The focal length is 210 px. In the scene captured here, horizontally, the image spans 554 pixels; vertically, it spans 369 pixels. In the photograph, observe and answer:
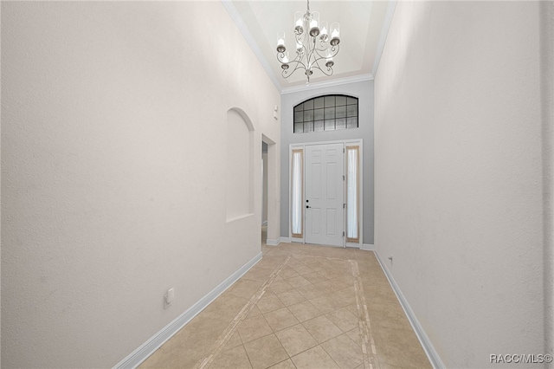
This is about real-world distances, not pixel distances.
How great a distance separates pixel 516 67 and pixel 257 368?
2.19 metres

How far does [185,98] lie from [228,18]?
1.55 m

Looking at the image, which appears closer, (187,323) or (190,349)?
(190,349)

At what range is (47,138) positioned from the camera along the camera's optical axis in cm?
106

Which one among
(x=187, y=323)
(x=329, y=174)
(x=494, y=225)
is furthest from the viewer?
(x=329, y=174)

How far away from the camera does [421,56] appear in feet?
5.91

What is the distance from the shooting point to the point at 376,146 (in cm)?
412

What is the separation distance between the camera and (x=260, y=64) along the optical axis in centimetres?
381

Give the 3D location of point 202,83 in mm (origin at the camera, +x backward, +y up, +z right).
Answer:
(-2264, 1086, -797)

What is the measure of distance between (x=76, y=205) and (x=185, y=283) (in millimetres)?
1206

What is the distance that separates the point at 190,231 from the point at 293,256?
2.38 meters

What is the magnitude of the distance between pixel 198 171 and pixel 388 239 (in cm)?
276

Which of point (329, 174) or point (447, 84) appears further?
point (329, 174)

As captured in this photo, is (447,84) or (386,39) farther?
(386,39)

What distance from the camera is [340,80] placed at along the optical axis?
4578mm

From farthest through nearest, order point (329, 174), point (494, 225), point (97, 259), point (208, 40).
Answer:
point (329, 174), point (208, 40), point (97, 259), point (494, 225)

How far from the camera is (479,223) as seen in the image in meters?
1.05

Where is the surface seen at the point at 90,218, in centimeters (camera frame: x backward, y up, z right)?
(-124, -20, -110)

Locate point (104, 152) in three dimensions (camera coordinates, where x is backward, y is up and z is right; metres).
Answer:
(-1.31, 0.20, -1.08)

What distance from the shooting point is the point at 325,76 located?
177 inches

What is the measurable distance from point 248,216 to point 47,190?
8.12ft

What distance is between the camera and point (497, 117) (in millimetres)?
935

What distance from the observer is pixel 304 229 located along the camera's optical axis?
16.0 ft
